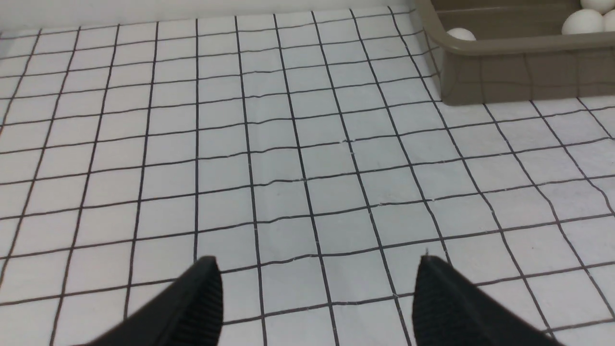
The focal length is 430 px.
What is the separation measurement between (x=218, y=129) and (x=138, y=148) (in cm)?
7.7

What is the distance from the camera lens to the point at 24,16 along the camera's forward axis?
52.7 cm

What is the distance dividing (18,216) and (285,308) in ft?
0.793

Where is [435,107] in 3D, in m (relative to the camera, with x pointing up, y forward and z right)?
(0.073, 0.442, 0.128)

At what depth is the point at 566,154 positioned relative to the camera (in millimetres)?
400

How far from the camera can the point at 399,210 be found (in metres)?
0.363

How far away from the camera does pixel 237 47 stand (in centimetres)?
51.0

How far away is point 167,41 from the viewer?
52.0cm

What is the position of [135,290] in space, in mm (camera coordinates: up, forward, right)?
(-83, 321, -128)

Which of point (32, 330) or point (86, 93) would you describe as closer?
point (32, 330)

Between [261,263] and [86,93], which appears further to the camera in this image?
[86,93]

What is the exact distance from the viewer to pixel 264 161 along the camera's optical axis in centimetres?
40.0

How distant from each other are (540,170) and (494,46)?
0.389 feet

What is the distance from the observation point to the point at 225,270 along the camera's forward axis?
1.085 feet

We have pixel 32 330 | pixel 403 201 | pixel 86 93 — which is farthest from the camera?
pixel 86 93

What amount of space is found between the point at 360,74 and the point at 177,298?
1.372 ft

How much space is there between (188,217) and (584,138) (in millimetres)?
372

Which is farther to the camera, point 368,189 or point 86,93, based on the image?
point 86,93

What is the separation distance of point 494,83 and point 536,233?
148mm

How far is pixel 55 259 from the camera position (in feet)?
1.113

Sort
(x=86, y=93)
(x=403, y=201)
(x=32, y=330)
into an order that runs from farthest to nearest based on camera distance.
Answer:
(x=86, y=93)
(x=403, y=201)
(x=32, y=330)

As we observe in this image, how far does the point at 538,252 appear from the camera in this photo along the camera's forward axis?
1.107 ft

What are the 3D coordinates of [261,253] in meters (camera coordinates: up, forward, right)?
(-0.059, 0.339, -0.038)
